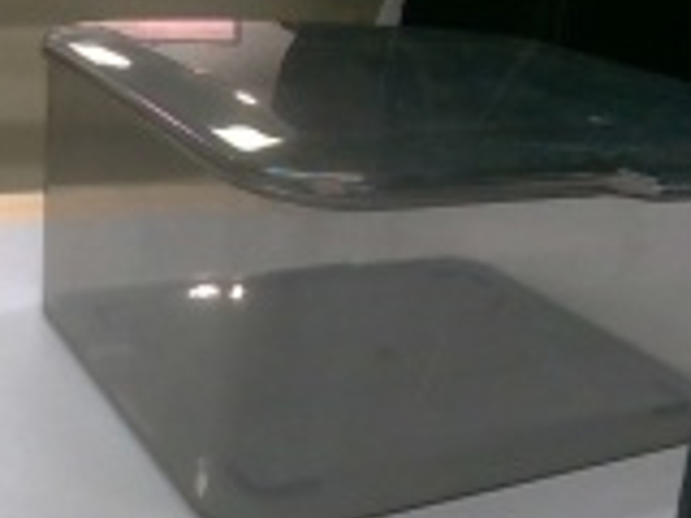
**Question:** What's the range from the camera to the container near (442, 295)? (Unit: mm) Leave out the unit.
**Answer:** 242

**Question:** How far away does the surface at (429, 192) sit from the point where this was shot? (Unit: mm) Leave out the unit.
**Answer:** 223

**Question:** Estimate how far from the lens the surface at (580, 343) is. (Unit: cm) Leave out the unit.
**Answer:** 28.0

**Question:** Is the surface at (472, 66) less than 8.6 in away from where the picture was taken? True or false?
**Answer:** False.

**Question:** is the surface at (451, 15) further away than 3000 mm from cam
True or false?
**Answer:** False.

